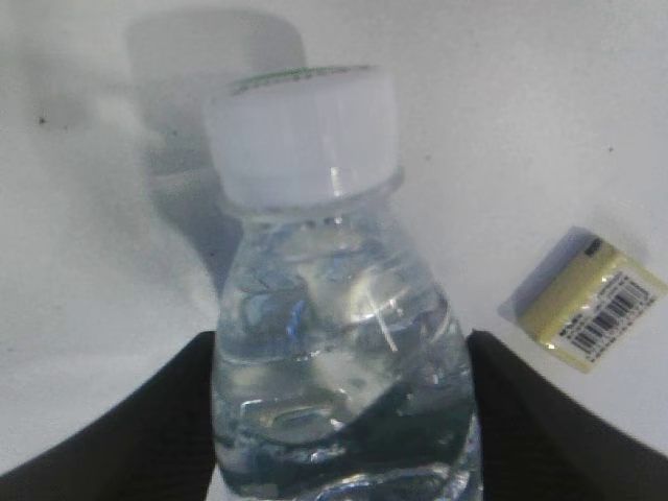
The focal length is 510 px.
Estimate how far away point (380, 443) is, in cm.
9.7
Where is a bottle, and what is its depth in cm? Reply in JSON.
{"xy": [341, 386], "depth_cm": 9.9}
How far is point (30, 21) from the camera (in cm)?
10.3
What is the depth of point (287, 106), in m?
0.113
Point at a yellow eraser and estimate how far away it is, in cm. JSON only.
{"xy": [599, 294], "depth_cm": 13.1}
